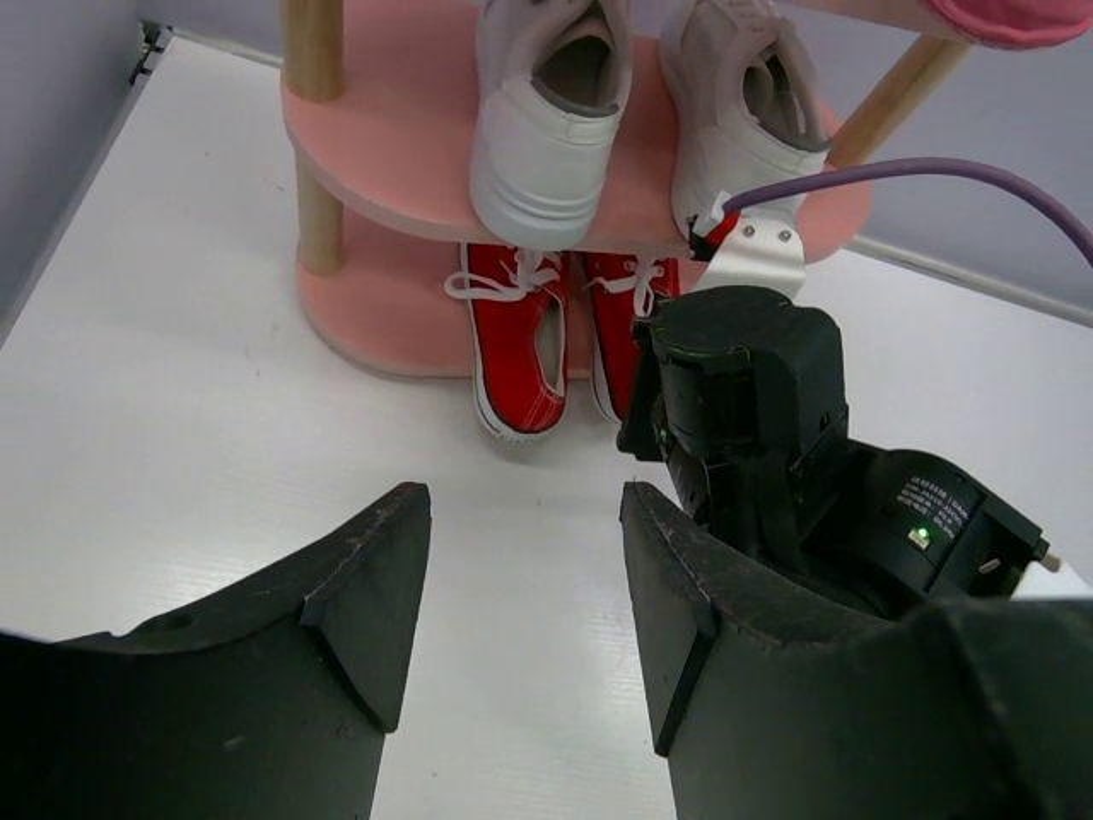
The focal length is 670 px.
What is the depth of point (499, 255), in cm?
50.1
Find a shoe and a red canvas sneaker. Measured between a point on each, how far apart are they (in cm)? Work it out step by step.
Shoe: at (555, 60), depth ≈ 33.8 cm
Red canvas sneaker: at (627, 282), depth ≈ 49.2 cm
Gap across the image ≈ 9.8 cm
Depth gap = 49.2 - 33.8 = 15.4 cm
Straight-line distance = √(gap across the image² + depth gap²) = √(9.8² + 15.4²) = 18.3 cm
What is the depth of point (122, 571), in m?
0.42
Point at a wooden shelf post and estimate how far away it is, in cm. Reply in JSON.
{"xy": [313, 72], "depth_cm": 34.7}
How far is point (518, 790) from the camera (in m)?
0.43
